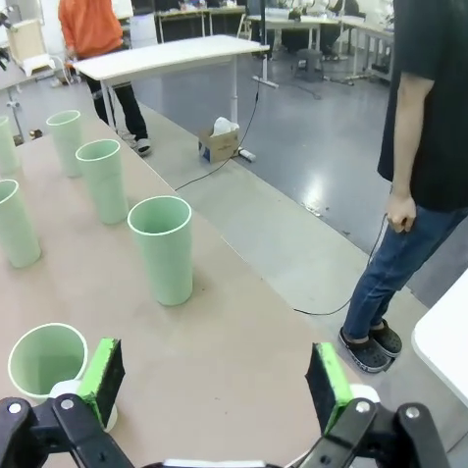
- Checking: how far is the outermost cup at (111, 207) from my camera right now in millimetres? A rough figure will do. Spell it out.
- Seven hundred eleven millimetres.
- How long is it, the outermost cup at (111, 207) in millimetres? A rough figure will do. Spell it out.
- One hundred seventy-seven millimetres.
